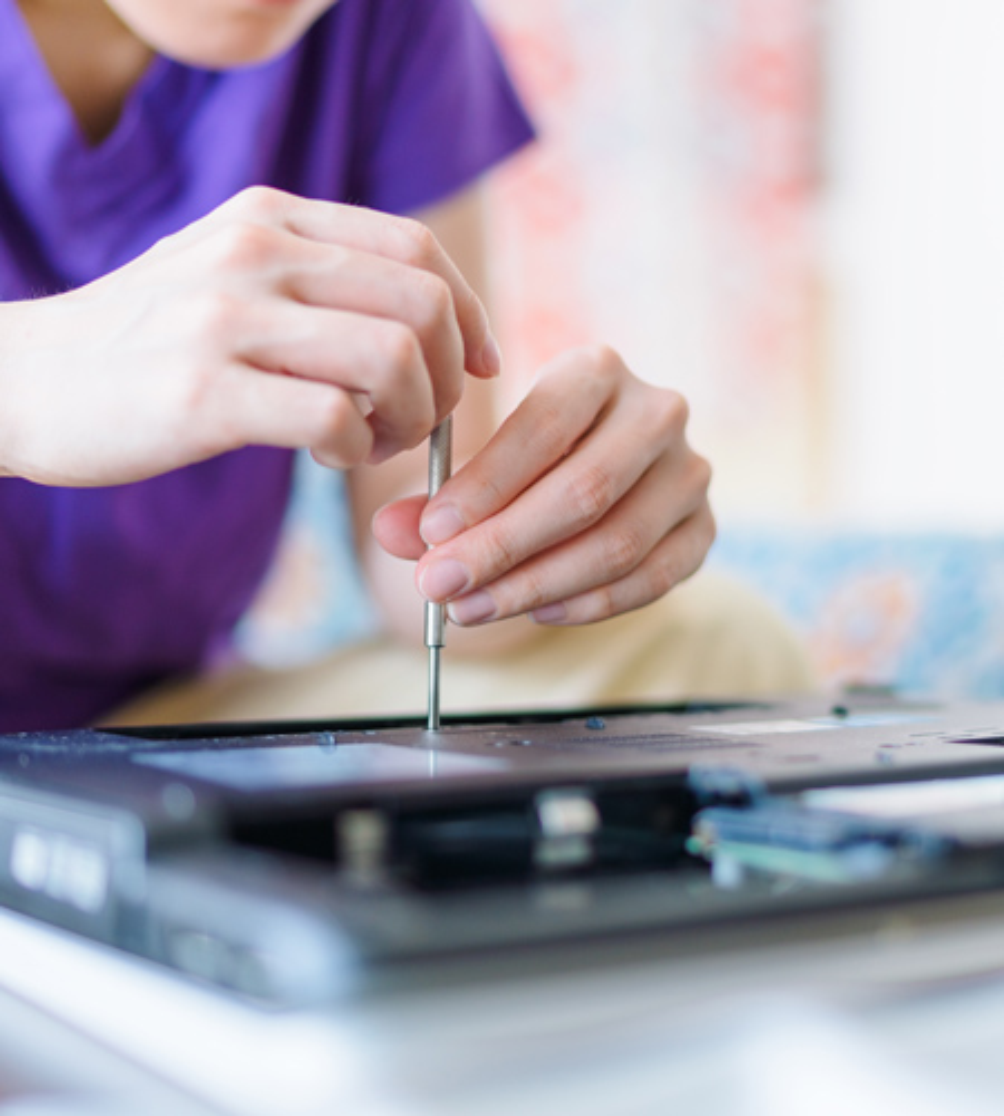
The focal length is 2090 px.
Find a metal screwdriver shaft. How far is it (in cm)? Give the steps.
Position in the image: (438, 610)
Edges: (431, 730), (447, 416)
Size in the image = √((447 − 431)² + (730 − 416)²) = 314 px
Actual size ≈ 9.3 cm
Depth = focal length × actual size ÷ size in the image = 2090 × 9.3 ÷ 314 = 61.9 cm
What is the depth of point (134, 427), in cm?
55.4
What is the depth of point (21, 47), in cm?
82.0
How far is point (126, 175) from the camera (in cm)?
86.2
